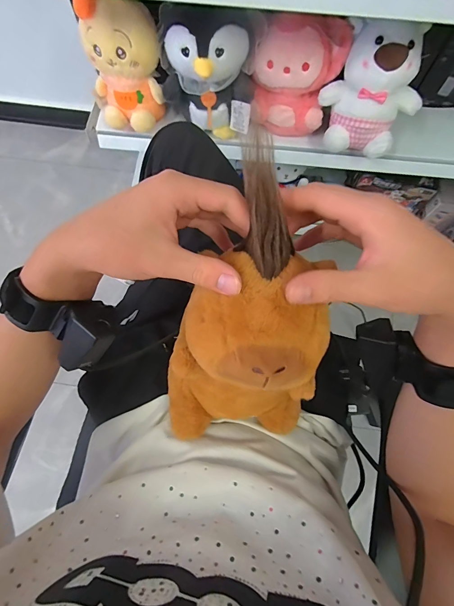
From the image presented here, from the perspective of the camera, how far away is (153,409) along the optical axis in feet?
1.329

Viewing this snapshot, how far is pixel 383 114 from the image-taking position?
0.649 metres

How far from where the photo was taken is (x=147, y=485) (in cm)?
33.0

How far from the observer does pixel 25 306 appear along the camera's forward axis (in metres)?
0.259

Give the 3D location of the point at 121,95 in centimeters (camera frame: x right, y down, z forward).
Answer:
(-21.7, -42.8, 67.4)

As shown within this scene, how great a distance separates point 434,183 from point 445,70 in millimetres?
307

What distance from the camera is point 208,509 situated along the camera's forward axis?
1.005 feet

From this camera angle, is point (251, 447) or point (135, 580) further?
point (251, 447)

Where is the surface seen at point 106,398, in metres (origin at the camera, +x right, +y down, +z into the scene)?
(-0.161, 0.128, 0.438)

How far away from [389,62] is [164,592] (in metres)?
0.782

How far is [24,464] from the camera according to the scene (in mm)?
996

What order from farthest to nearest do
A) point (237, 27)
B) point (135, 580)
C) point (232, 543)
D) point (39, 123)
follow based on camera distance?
point (39, 123)
point (237, 27)
point (232, 543)
point (135, 580)

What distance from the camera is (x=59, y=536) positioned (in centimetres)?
30.5

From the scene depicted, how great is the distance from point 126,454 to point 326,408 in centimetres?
27.4

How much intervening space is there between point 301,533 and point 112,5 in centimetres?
79.4

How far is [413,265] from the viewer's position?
8.13 inches

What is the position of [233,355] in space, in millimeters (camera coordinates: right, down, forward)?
(4, 35, 220)

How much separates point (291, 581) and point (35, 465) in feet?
3.390

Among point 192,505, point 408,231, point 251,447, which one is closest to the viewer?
point 408,231

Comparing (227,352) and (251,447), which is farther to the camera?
(251,447)

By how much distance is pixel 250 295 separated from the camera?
217mm

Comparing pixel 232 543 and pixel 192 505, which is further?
pixel 192 505

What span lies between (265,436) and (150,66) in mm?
701
